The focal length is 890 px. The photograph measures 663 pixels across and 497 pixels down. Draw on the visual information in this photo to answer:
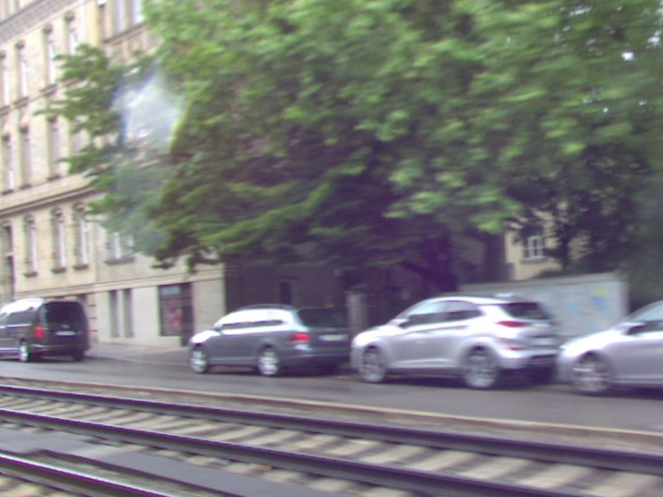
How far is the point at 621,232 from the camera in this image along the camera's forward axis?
26.8 meters

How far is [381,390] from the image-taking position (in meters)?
13.9

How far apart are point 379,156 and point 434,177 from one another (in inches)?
130

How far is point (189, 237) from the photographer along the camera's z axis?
21300mm

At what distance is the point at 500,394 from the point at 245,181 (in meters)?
10.5

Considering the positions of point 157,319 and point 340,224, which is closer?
point 340,224

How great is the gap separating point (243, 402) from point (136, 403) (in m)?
1.99

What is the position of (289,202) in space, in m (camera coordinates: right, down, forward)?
(-0.82, -0.93, 19.34)

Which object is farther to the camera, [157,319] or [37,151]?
[37,151]

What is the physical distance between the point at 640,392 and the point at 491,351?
2577 mm

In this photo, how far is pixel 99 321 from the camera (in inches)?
1368

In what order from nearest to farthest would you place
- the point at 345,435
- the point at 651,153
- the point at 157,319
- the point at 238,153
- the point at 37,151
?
the point at 345,435 < the point at 238,153 < the point at 651,153 < the point at 157,319 < the point at 37,151

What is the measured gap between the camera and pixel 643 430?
304 inches

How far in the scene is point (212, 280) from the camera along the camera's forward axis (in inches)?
1140

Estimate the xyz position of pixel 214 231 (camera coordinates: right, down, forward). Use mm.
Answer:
(-2462, -340, 20153)

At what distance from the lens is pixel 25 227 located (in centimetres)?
4021

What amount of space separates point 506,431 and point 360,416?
2.70 metres

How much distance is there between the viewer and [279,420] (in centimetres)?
1056

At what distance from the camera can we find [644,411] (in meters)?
10.0

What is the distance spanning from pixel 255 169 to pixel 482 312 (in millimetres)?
8151

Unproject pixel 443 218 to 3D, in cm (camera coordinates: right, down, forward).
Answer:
(225, -58, 1763)

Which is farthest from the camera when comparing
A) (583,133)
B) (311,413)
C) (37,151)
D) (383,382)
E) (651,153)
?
(37,151)

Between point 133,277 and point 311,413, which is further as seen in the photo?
point 133,277
